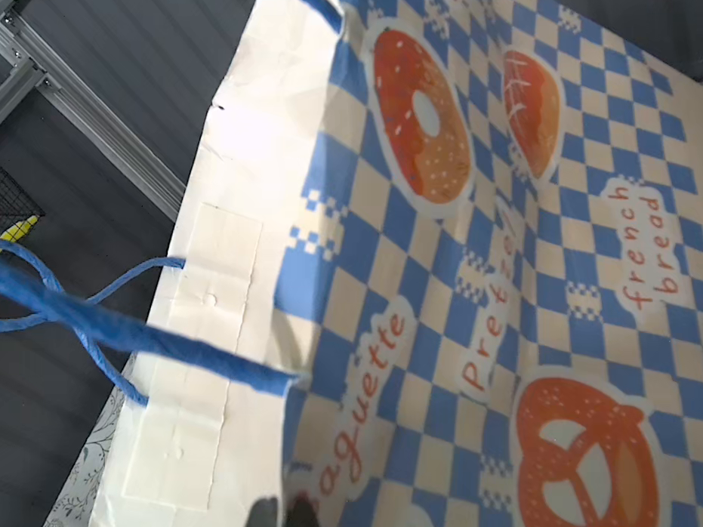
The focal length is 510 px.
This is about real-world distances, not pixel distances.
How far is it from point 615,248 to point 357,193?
10.9 cm

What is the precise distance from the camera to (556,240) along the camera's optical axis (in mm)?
169

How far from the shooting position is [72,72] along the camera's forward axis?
0.757m

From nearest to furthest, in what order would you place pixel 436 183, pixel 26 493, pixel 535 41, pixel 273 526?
1. pixel 273 526
2. pixel 436 183
3. pixel 535 41
4. pixel 26 493

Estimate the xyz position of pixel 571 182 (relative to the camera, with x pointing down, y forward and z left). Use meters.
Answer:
(-0.026, 0.178, -0.071)

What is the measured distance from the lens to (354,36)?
4.64 inches

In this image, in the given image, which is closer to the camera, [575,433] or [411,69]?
[411,69]

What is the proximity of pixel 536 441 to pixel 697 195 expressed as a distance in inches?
4.71

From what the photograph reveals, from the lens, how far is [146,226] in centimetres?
89.6

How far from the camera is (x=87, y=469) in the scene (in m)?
0.685

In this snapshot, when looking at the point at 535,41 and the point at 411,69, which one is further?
the point at 535,41

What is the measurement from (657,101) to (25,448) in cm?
82.8

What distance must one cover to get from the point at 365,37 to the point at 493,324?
7.4 centimetres

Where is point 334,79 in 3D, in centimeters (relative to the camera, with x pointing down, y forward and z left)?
(-3.9, 11.3, 0.4)

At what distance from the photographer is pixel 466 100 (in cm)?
14.3

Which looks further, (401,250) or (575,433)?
(575,433)

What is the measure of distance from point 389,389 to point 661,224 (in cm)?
13.2

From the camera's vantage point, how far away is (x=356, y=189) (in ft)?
0.355

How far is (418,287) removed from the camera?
0.117m

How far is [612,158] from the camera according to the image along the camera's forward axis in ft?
0.621

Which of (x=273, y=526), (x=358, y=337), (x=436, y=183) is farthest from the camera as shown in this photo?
(x=436, y=183)

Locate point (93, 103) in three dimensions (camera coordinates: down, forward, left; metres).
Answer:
(-0.252, 0.790, 0.434)

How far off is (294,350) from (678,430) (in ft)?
0.409
